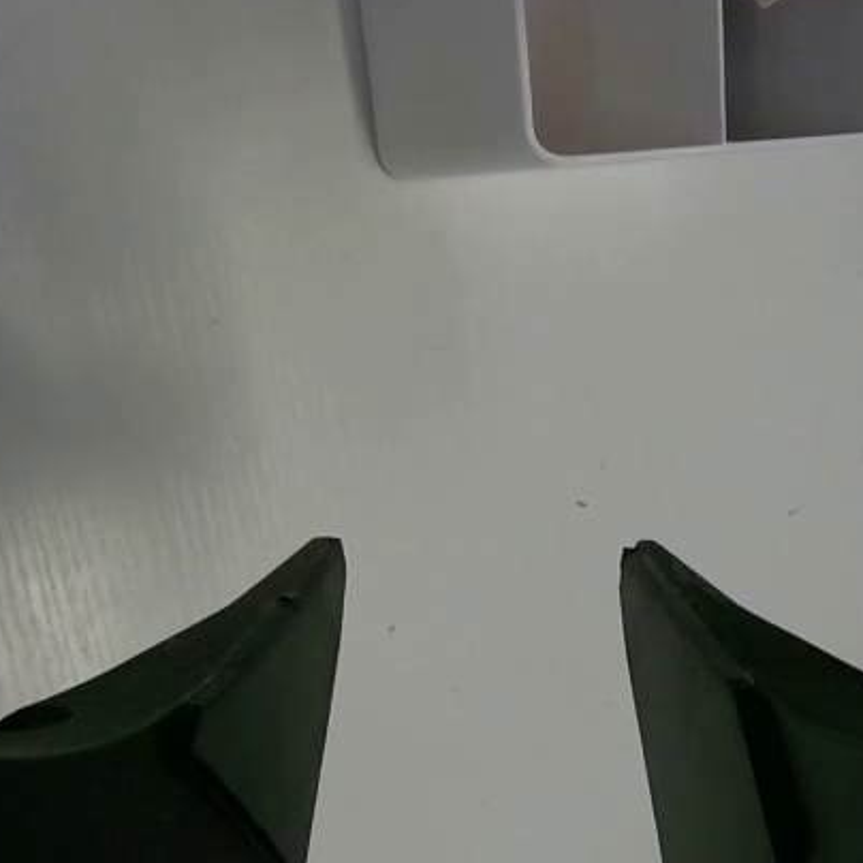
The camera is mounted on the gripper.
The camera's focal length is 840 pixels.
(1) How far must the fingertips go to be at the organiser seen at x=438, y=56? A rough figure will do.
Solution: About 0.14 m
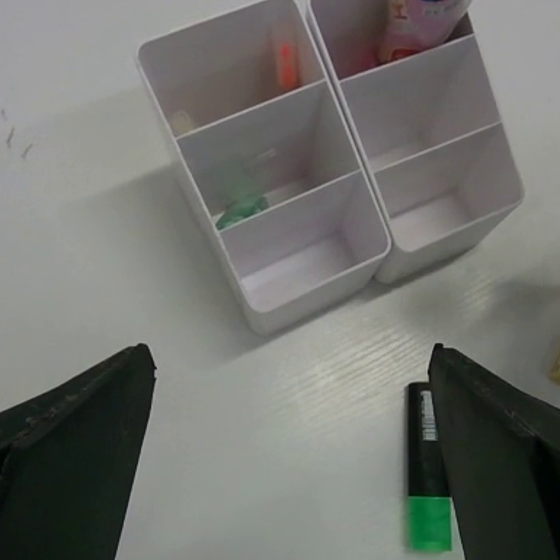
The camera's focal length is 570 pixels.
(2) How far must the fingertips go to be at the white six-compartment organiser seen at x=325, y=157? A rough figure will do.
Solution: About 0.25 m
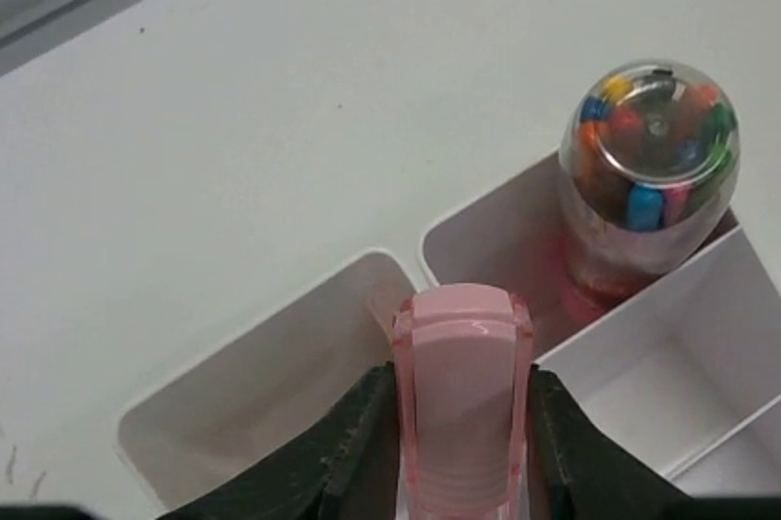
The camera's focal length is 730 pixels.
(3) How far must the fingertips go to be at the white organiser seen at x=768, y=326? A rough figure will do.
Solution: About 0.14 m
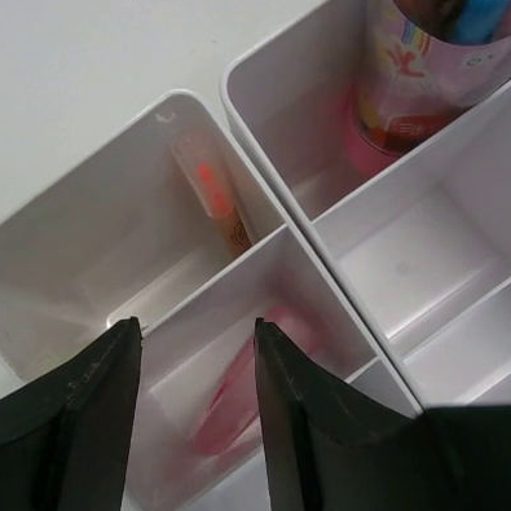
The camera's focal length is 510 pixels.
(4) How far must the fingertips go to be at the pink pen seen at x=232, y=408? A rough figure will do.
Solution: About 0.11 m
